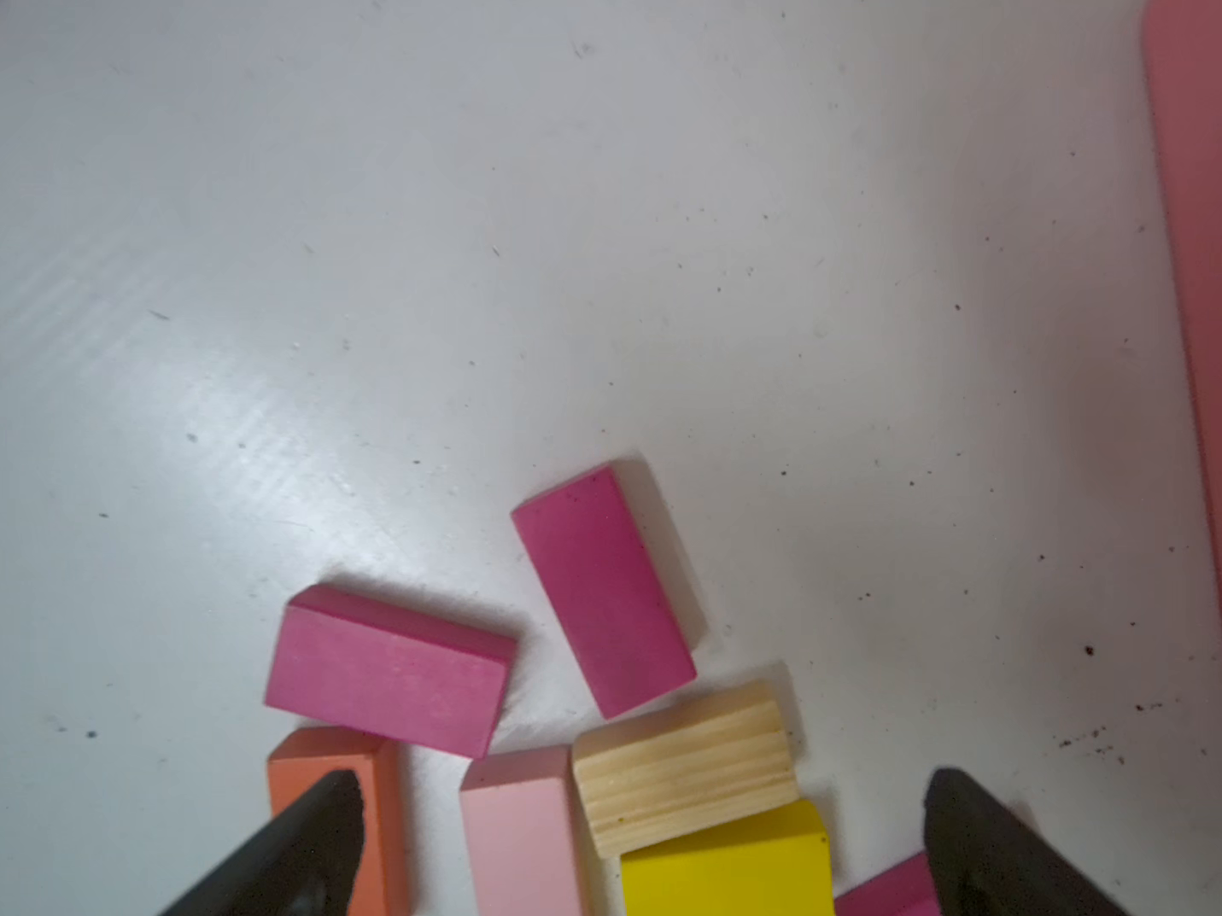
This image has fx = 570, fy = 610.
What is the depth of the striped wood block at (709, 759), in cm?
16.1
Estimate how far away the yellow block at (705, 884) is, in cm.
16.8
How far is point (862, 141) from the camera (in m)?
0.162
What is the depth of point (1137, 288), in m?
0.172
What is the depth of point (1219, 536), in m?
0.168
